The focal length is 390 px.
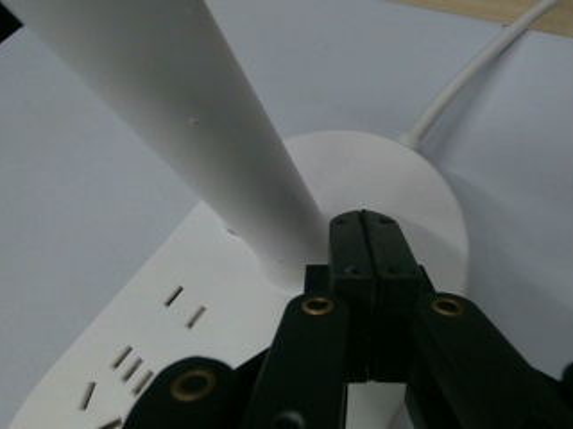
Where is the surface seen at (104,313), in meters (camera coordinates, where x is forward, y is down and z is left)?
(0.141, 0.035, 0.063)

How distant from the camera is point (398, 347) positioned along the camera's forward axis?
0.07 m

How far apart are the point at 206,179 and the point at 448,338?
0.05 meters

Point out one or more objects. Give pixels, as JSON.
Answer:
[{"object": "white cord", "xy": [468, 75]}]

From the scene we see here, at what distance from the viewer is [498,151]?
0.15 metres

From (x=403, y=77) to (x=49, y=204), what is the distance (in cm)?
21.1

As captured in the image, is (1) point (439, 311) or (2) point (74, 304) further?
(2) point (74, 304)

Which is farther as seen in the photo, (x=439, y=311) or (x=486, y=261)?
(x=486, y=261)

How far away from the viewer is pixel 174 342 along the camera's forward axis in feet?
0.41

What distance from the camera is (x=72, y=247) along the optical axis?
0.21 metres

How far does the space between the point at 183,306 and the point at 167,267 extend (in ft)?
0.06

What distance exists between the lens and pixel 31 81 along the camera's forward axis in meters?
0.33

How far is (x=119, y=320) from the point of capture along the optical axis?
0.14 meters

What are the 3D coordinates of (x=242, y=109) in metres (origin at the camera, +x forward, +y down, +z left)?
(0.071, -0.019, 0.008)

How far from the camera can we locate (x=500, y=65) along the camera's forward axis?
17.0cm

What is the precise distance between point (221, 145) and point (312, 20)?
0.649ft

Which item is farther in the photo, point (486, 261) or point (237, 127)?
point (486, 261)

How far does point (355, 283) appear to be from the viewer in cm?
7.1
